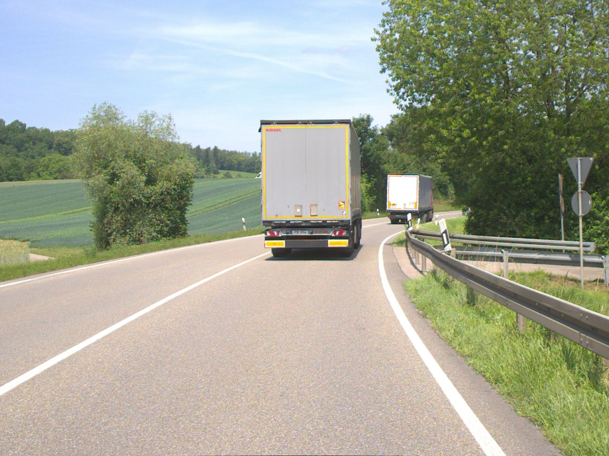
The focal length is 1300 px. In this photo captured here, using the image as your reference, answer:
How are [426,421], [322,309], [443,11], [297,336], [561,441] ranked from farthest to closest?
[443,11] → [322,309] → [297,336] → [426,421] → [561,441]

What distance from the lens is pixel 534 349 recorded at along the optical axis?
11.4m

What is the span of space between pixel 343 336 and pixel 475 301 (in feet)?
10.7

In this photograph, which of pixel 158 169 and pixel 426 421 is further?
pixel 158 169

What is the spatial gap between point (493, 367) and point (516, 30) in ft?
115

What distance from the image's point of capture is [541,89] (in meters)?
45.9

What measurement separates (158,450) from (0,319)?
33.5 feet

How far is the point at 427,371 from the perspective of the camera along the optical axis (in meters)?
12.3

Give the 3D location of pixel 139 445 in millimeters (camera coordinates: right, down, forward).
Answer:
(-1063, 1391, 8379)

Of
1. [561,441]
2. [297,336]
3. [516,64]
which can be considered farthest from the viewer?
[516,64]

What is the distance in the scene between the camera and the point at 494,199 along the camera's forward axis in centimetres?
4990

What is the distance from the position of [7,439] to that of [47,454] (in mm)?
617

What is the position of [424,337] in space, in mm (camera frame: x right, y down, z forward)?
(1421, 1294, 15474)

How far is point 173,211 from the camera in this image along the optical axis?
76287mm

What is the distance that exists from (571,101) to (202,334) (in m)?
31.2

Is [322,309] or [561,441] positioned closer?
[561,441]

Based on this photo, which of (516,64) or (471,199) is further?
(471,199)

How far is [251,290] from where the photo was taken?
23840 mm

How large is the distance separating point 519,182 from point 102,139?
34.6m

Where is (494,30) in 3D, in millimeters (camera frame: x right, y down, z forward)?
(6659, -6885, 45764)

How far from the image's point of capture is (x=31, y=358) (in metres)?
13.1

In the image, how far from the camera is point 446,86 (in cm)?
4937

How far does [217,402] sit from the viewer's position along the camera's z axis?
10250 mm
